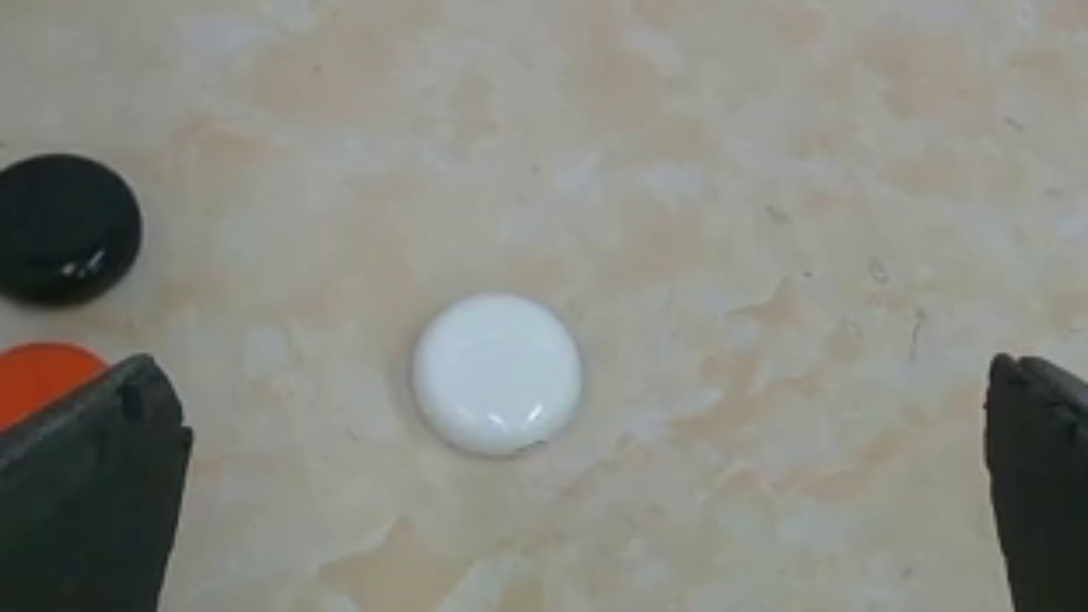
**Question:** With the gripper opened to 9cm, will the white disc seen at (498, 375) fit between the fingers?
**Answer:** Yep

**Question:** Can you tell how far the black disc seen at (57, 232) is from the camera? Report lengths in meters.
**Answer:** It's about 0.397m away.

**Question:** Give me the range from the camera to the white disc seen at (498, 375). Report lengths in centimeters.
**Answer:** Roughly 40.1cm.

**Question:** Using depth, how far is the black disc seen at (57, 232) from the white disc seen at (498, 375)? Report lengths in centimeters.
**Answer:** About 13.5cm.

